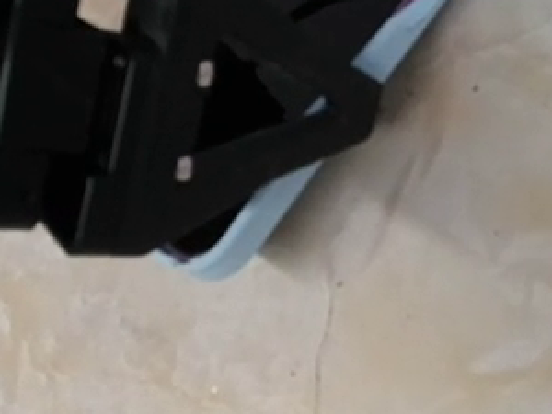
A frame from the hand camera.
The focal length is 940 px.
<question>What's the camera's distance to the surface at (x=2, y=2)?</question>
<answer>18cm</answer>
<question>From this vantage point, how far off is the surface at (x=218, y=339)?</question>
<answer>27cm</answer>
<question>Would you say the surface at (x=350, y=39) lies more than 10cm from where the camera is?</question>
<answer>yes</answer>
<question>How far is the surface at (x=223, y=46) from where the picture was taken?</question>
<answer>27cm</answer>
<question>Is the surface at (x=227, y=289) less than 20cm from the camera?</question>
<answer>no</answer>
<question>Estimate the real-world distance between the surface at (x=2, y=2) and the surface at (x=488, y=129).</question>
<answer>13cm</answer>
